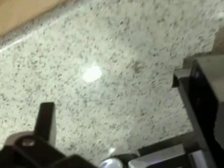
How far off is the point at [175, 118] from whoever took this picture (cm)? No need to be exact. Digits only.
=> 46
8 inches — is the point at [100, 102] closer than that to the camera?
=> No
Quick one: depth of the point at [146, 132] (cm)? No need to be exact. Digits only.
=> 47
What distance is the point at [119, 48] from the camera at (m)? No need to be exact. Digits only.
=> 0.38
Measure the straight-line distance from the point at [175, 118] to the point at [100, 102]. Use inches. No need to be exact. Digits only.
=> 5
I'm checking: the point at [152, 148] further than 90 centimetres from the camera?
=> No
